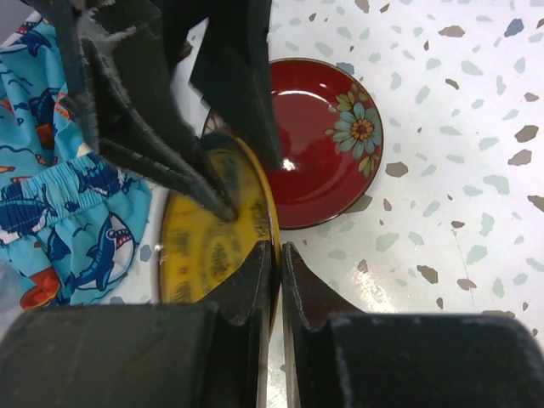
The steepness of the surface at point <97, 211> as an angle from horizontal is 56°.
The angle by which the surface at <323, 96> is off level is 17°.
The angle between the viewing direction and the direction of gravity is 16°.
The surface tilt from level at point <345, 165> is 13°.
